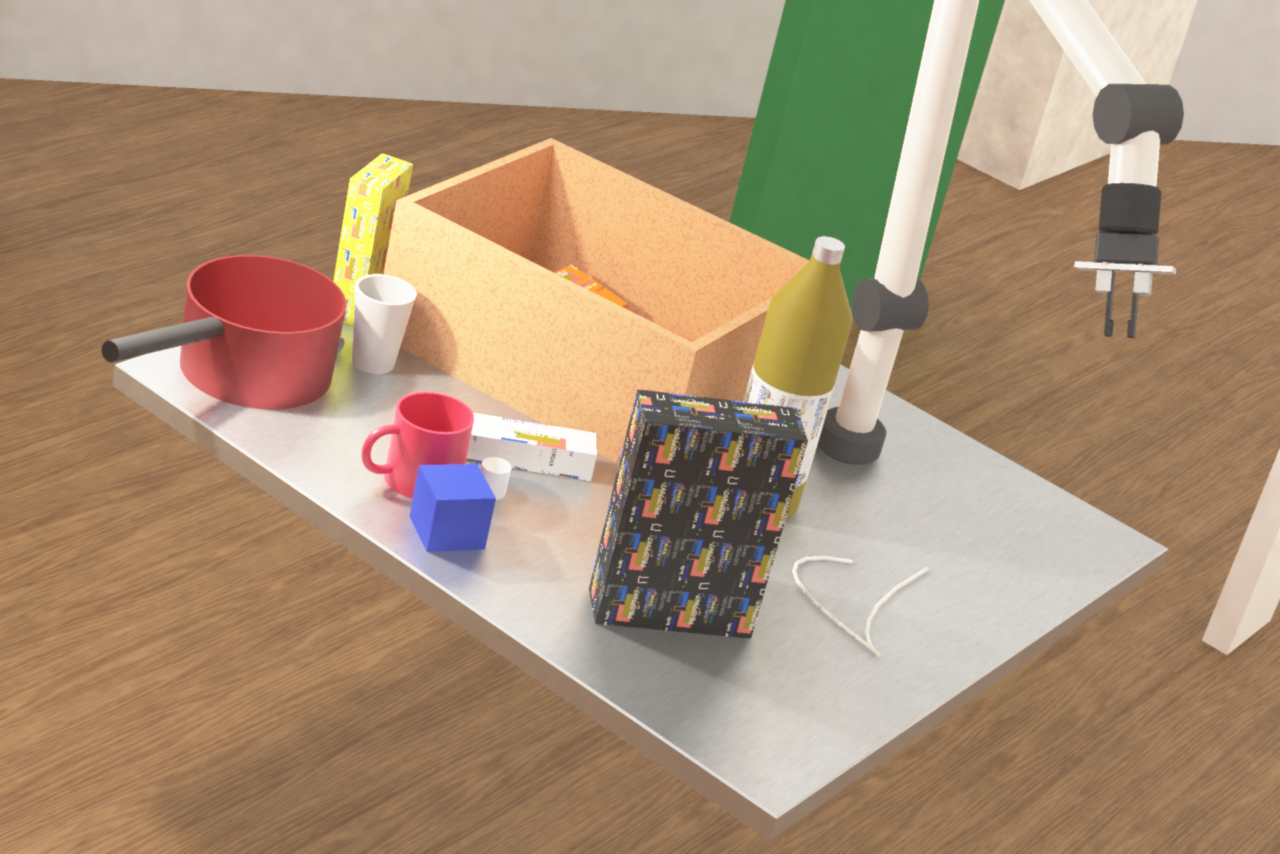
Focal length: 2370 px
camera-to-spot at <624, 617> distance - 7.5 ft.
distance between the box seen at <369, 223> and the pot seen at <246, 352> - 0.8 ft.
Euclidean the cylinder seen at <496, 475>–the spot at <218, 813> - 2.6 ft.
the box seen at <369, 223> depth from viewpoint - 8.7 ft.
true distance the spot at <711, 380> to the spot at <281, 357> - 1.5 ft.
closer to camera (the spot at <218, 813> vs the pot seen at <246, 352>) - The pot seen at <246, 352>.
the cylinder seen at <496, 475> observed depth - 8.0 ft.
